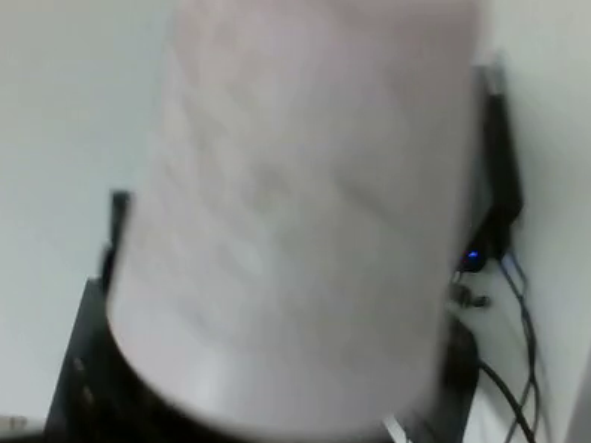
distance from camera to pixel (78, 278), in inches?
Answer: 45.1 in.
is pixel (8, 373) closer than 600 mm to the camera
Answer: Nope.
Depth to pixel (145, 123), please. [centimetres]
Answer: 111.6 cm.
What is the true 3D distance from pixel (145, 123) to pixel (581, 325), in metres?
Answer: 0.612 m.
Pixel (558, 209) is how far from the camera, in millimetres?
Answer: 762 mm.
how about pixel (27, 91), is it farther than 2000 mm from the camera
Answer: Nope.
